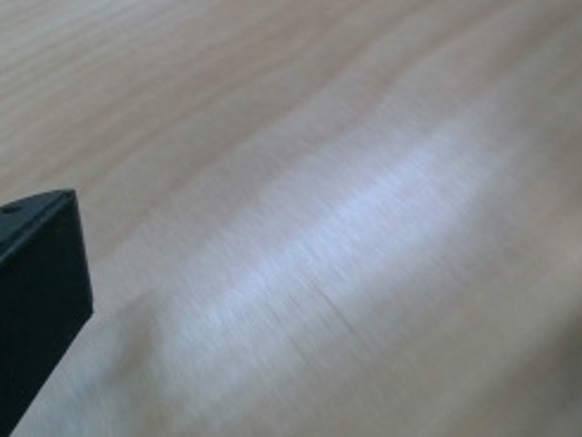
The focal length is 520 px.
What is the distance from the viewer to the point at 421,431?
10.9 centimetres

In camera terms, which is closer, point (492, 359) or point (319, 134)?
point (492, 359)

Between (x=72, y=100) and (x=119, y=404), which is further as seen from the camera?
(x=72, y=100)

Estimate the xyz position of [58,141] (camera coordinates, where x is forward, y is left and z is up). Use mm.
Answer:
(137, 61, 20)

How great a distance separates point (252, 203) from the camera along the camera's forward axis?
0.130 m

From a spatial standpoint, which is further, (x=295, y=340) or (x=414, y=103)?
(x=414, y=103)

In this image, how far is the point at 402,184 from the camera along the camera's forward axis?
132mm

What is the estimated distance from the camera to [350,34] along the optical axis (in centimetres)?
15.2

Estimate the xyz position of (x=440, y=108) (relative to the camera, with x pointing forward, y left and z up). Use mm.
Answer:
(142, -42, 31)

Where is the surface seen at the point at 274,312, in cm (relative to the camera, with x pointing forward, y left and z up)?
(11.9, 0.4, -2.2)

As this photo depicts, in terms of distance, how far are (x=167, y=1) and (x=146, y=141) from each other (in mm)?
50

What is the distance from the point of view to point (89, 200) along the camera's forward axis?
0.131 m

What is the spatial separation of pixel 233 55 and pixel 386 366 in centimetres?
9.5

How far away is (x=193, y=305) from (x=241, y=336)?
0.044ft

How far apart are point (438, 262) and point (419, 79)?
0.055 meters

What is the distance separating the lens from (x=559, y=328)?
0.117m

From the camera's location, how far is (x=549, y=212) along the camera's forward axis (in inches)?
5.09

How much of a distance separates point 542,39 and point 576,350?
3.65 inches

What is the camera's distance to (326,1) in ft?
0.518

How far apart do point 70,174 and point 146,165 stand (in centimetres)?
1.9

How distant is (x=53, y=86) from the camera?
0.474 ft
